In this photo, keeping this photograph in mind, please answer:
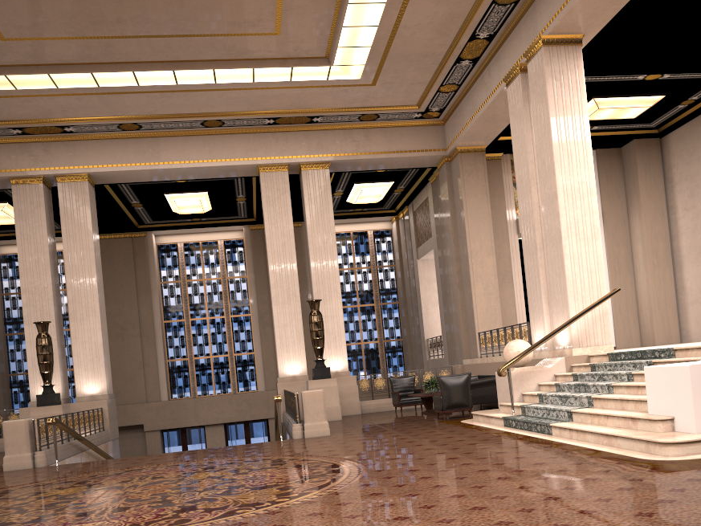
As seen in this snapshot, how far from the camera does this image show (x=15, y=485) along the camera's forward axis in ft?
29.9

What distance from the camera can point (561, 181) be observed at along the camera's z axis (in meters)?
12.0

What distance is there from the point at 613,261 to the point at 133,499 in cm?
1529

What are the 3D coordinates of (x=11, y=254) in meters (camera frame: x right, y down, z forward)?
(-11.23, -0.25, 24.02)

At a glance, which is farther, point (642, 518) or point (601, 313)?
point (601, 313)

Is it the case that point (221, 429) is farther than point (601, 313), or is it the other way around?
point (221, 429)

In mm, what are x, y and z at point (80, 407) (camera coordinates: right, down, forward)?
(-6263, 3346, 16285)

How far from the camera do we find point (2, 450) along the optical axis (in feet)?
52.6

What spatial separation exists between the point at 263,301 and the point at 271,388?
2.97 metres

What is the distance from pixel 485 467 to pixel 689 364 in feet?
7.48

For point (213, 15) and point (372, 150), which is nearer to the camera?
point (213, 15)

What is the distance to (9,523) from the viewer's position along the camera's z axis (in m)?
6.21

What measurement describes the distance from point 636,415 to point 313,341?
962 cm

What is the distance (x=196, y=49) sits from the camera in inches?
558

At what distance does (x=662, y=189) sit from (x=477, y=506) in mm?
15884

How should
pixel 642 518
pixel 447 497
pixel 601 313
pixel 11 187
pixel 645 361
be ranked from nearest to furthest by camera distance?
pixel 642 518 < pixel 447 497 < pixel 645 361 < pixel 601 313 < pixel 11 187

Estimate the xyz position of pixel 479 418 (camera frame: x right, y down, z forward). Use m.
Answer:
(2.19, 2.63, 11.72)

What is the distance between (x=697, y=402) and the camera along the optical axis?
660 centimetres

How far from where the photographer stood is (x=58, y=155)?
1729 centimetres

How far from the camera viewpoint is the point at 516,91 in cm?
1359

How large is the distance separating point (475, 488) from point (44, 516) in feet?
13.1

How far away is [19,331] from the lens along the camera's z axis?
2364cm

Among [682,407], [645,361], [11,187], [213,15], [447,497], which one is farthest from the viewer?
[11,187]
